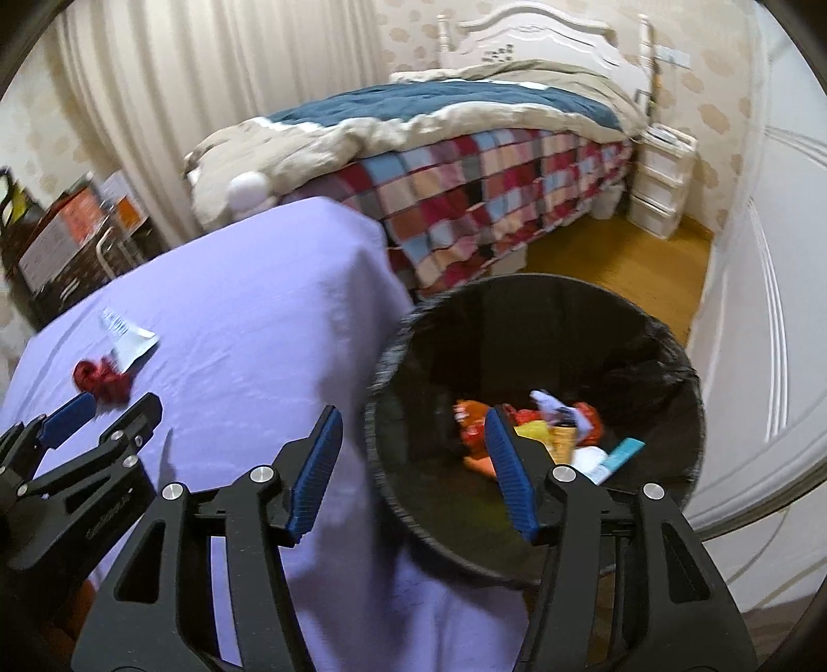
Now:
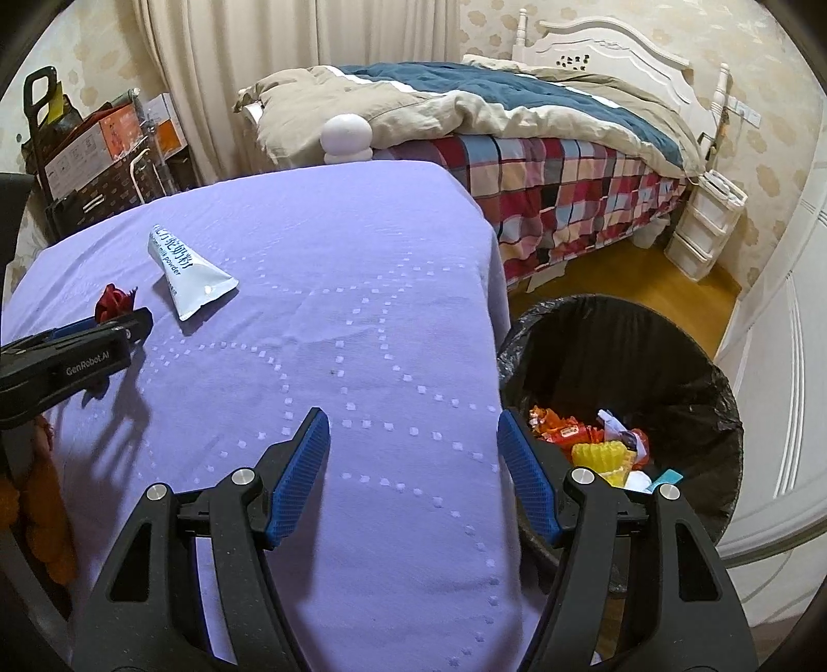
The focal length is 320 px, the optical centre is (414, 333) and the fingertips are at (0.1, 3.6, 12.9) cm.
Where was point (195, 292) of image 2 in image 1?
[128, 352]
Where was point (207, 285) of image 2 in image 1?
[135, 346]
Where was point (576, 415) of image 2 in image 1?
[510, 401]
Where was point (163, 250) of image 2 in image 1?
[107, 326]
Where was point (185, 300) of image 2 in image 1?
[123, 359]
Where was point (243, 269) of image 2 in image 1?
[163, 328]
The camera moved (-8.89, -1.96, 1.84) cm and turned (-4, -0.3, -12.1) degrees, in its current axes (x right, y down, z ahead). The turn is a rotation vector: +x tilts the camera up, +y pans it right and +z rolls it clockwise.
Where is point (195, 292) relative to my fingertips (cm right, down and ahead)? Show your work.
Match in image 1: (128, 352)
Lens distortion: too large to triangulate
Estimated depth ≈ 15.9 cm
Right of the camera ≈ -13.3 cm
Down from the camera ≈ -2.5 cm
From the fingertips = (right, down, depth) − fingertips = (-13.3, -2.5, 15.9) − (0.1, 3.6, 12.9) = (-13.4, -6.1, 3.0) cm
Between the fingers? no
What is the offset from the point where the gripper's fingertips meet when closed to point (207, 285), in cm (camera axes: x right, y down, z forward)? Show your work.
Match in image 1: (135, 346)
Lens distortion: too large to triangulate
Estimated depth ≈ 16.5 cm
Right of the camera ≈ -12.8 cm
Down from the camera ≈ -3.0 cm
From the fingertips = (right, down, depth) − fingertips = (-12.8, -3.0, 16.5) − (0.1, 3.6, 12.9) = (-12.9, -6.6, 3.6) cm
Between the fingers? no
